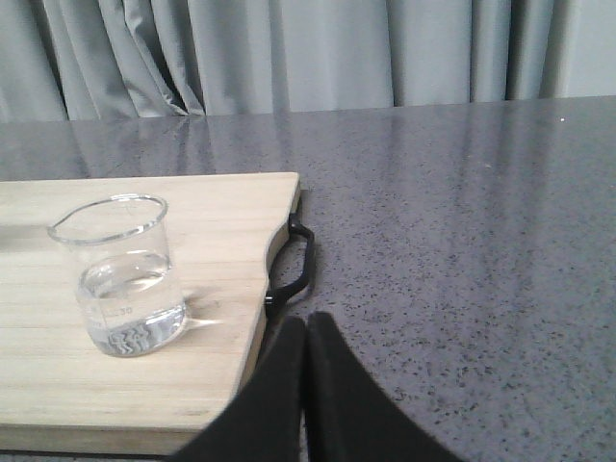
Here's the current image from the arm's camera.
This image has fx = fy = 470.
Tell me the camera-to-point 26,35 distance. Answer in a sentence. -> Point 26,35 is at a depth of 72.5 cm.
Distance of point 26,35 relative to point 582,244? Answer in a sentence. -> From point 582,244 to point 26,35 it is 79.7 cm.
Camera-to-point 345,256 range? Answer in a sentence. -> From the viewpoint of this photo, point 345,256 is 32.3 cm away.
